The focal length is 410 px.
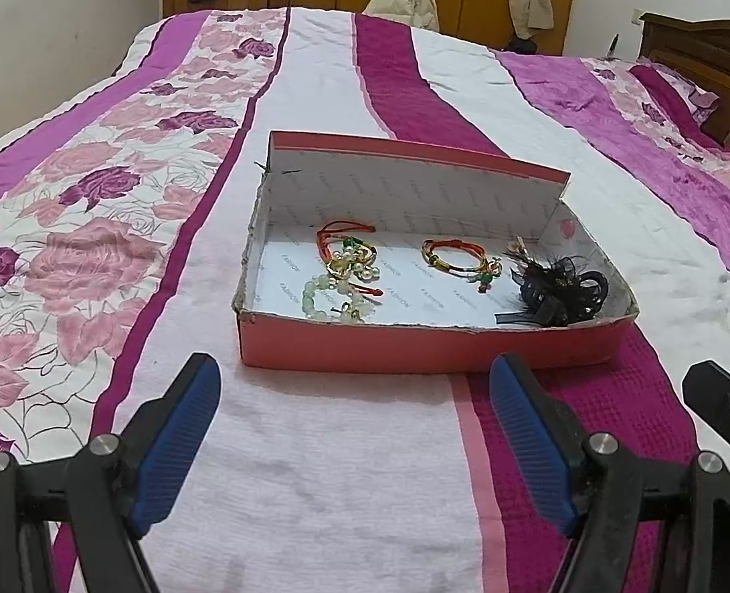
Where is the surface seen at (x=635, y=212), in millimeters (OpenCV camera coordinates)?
(383, -107, 479)

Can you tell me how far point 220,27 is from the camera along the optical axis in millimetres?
937

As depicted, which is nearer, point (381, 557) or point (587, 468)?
point (587, 468)

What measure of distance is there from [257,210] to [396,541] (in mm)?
222

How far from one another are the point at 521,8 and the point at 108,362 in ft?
9.201

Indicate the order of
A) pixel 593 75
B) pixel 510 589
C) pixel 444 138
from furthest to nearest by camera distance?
1. pixel 593 75
2. pixel 444 138
3. pixel 510 589

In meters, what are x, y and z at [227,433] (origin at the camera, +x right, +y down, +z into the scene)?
(-0.071, 0.073, 0.199)

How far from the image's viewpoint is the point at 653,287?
341mm

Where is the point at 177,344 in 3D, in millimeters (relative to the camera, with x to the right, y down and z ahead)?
(-116, 32, 237)

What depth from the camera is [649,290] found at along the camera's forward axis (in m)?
0.335

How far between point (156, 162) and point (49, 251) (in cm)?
16.7

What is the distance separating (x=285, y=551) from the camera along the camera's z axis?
159 millimetres

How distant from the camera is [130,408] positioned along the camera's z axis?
195mm

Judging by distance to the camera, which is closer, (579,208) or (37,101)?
(579,208)

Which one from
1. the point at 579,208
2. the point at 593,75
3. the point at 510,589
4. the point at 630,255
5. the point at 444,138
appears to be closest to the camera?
the point at 510,589

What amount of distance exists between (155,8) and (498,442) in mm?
3347

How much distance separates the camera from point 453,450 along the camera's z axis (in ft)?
0.688

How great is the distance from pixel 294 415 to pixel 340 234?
178 millimetres

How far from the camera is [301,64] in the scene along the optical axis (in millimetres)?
864

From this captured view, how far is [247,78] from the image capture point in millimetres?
752

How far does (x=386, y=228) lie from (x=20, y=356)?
0.314 m

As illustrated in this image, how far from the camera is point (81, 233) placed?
0.964 ft

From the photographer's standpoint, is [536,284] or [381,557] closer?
[381,557]
